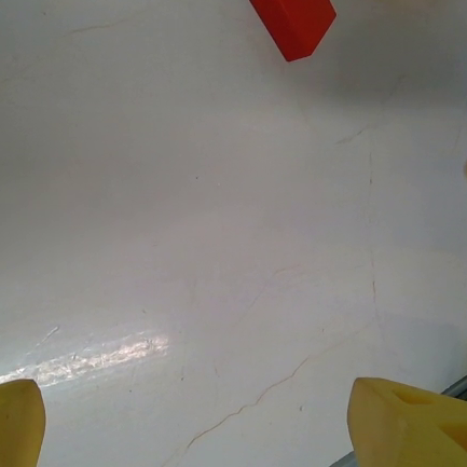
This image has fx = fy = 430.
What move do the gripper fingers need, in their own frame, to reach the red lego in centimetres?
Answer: 4.9 cm to the right; 8.4 cm up; 16.1 cm forward.
